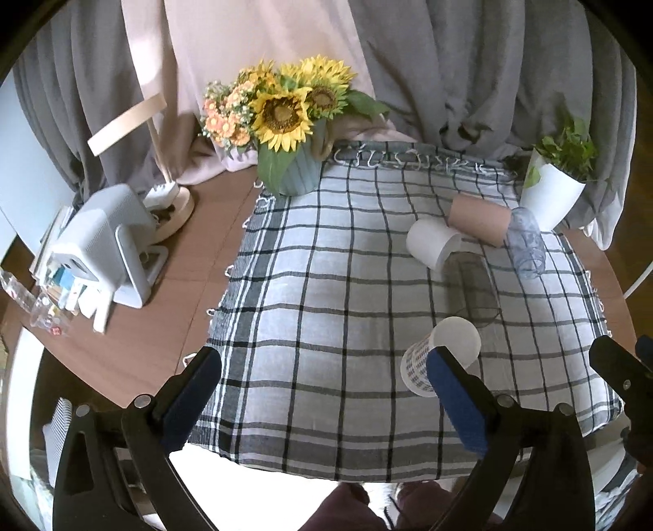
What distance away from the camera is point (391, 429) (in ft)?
0.78

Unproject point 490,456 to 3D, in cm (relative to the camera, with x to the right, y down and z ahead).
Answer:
(4.5, 4.8, 4.3)

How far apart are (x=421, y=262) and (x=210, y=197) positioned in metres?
0.49

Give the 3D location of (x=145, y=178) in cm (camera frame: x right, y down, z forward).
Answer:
(-55.2, -30.7, 58.9)

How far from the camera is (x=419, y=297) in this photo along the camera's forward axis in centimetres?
33.5

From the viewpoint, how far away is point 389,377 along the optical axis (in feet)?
0.91

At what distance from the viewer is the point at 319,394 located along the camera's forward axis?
272 millimetres

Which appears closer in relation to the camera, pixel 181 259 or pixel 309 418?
pixel 309 418

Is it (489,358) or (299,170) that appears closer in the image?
(489,358)

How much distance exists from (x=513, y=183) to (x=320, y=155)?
48.3 centimetres

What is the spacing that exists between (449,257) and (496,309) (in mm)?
113

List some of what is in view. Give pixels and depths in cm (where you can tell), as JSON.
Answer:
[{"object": "white plant pot", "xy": [550, 196]}, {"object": "sunflower vase", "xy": [289, 163]}, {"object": "white cup", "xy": [430, 242], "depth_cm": 31.9}, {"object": "white-patterned cup", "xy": [416, 368], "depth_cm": 24.0}, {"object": "pink cup", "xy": [480, 225], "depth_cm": 35.5}, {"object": "clear bluish cup", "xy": [526, 241]}]

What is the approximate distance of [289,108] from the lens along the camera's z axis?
284 millimetres

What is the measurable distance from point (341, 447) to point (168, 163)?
0.74m

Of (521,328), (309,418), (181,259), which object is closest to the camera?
(309,418)

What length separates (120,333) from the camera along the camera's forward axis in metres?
0.34

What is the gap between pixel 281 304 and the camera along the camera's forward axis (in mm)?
347

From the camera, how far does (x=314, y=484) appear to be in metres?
0.22
